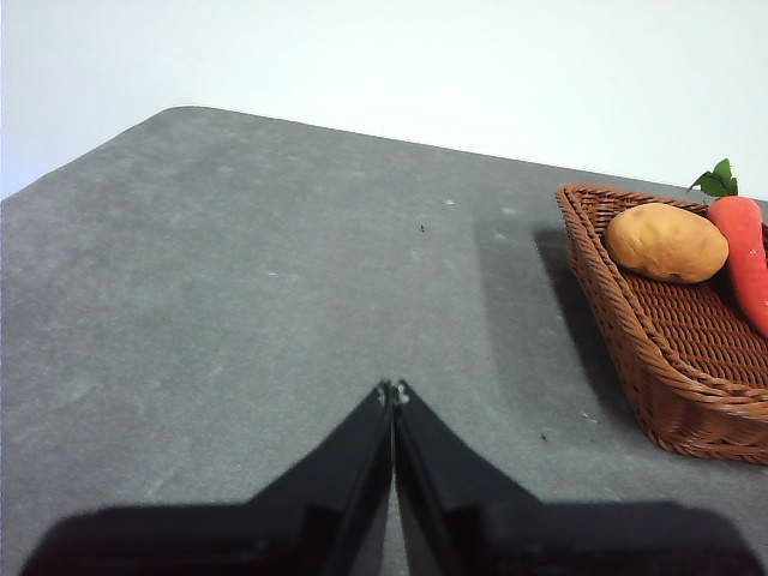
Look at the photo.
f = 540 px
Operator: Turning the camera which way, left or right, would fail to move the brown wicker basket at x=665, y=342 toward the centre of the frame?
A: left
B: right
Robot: A
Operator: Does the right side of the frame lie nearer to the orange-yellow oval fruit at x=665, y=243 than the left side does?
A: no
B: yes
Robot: B
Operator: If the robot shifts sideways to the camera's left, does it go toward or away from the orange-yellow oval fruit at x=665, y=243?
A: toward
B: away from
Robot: B
